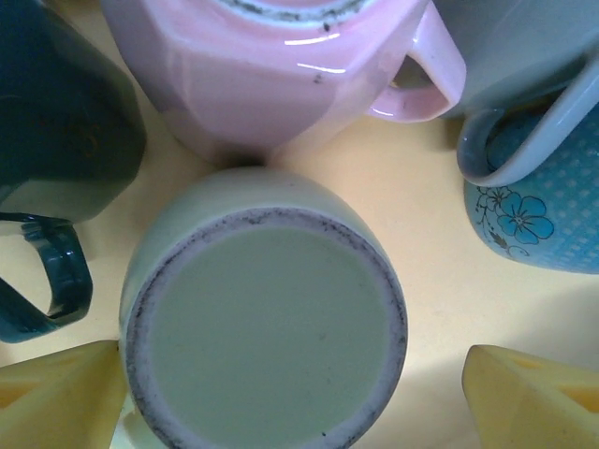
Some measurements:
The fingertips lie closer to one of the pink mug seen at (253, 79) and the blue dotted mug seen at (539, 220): the pink mug.
